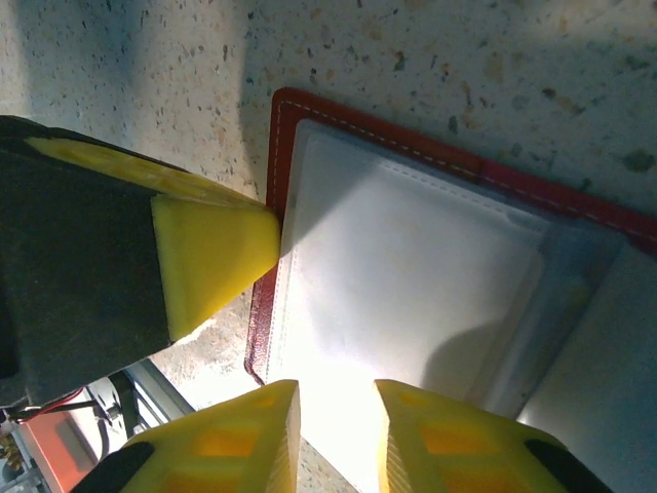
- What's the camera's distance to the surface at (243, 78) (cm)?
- 11.4 cm.
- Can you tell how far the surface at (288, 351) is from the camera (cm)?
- 12.5 cm.
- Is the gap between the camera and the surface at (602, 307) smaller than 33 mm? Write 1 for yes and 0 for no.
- 0
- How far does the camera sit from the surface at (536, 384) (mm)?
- 78 mm.
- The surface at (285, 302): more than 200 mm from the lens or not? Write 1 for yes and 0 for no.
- 0
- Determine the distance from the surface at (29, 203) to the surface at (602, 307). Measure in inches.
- 4.1 in.
